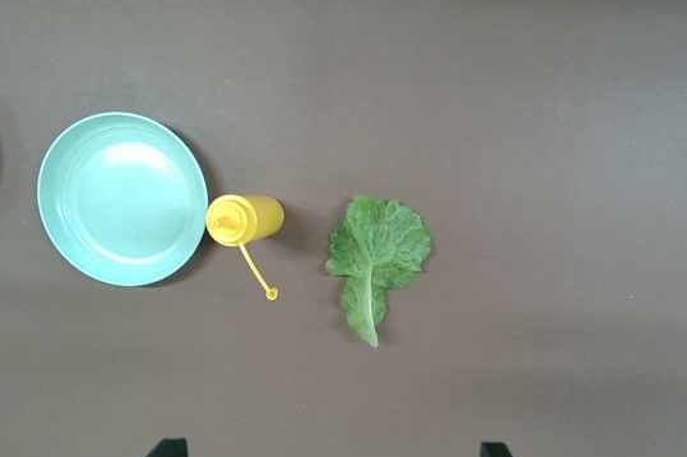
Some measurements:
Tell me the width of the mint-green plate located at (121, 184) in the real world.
For the mint-green plate located at (121, 184), the width is 19.6 centimetres.

